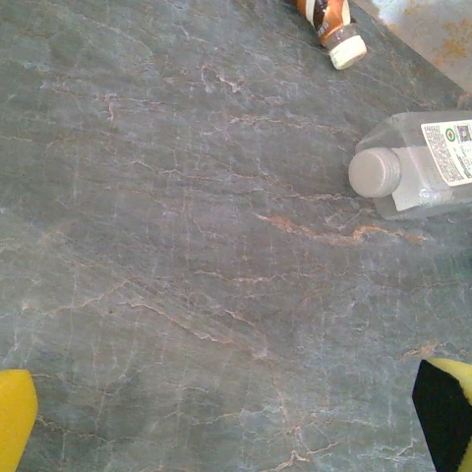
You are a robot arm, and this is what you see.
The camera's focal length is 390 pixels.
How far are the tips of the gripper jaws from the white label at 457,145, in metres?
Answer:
0.347 metres
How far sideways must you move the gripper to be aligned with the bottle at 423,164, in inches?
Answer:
6.3 inches right
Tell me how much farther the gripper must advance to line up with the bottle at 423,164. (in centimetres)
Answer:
23.9 centimetres
